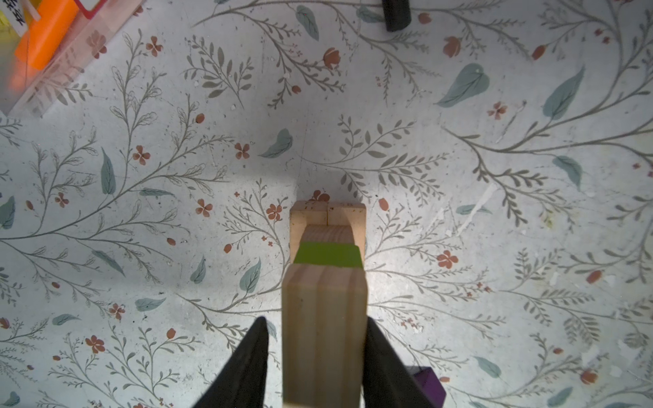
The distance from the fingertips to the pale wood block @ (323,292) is 0.029 m.
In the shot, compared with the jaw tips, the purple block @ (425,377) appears lower.
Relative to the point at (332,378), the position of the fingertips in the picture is higher.
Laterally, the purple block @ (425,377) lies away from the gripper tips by 0.092 m to the right.
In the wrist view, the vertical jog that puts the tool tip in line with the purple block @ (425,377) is 0.119 m down.
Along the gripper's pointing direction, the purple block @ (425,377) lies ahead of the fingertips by 0.043 m.
